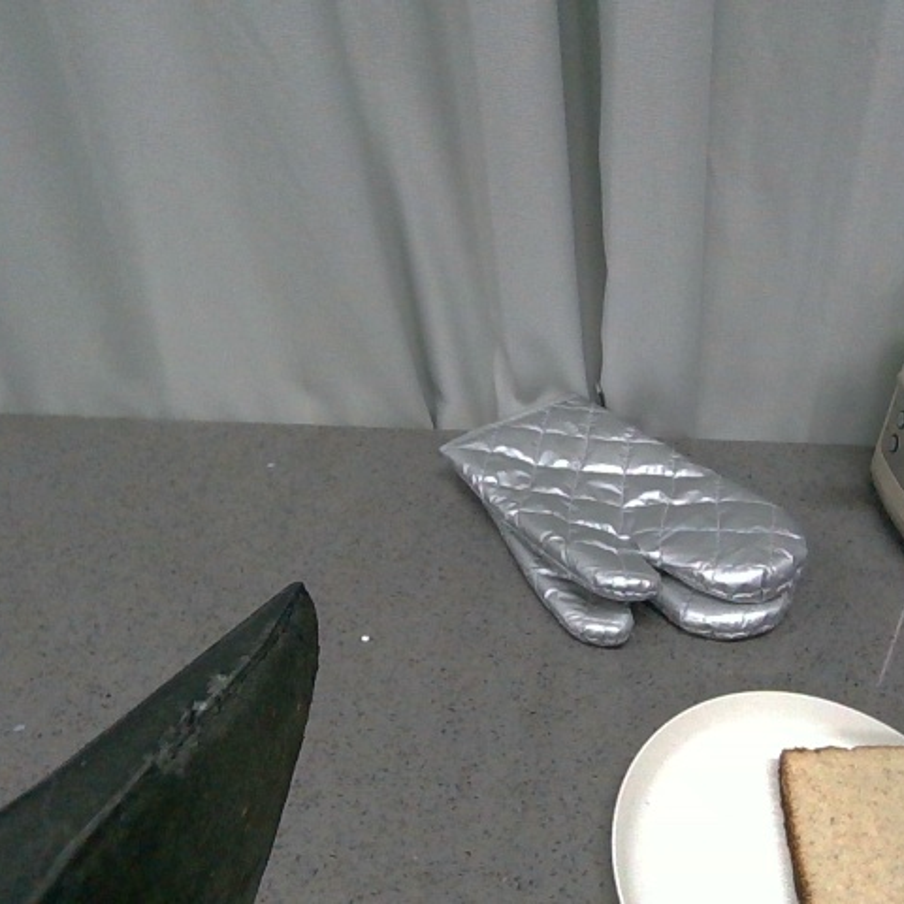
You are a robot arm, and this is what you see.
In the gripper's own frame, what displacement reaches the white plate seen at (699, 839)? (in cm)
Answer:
right by 6.3 cm, down by 27.7 cm, forward by 14.7 cm
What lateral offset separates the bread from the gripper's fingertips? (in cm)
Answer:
right by 15.3 cm
